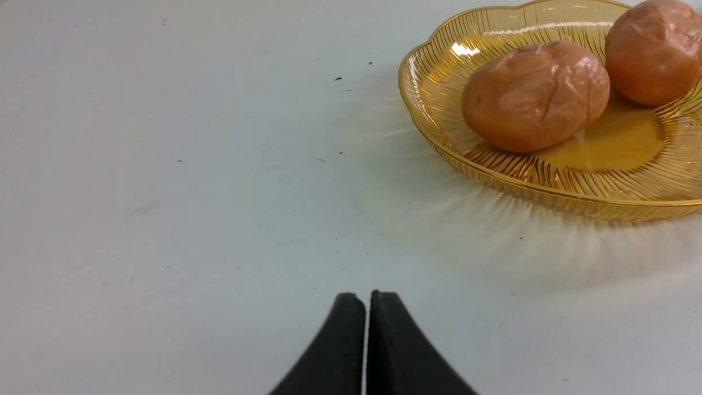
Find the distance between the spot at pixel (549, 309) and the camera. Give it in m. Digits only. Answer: 0.258
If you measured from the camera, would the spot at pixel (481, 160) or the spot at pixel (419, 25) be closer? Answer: spot at pixel (481, 160)
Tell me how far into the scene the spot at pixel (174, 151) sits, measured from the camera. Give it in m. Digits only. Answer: 0.371
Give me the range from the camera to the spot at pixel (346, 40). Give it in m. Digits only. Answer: 0.478
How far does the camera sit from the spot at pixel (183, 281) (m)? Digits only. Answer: 0.285
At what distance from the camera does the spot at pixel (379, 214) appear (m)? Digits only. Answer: 0.313
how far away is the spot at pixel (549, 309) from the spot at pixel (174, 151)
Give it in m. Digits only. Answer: 0.268
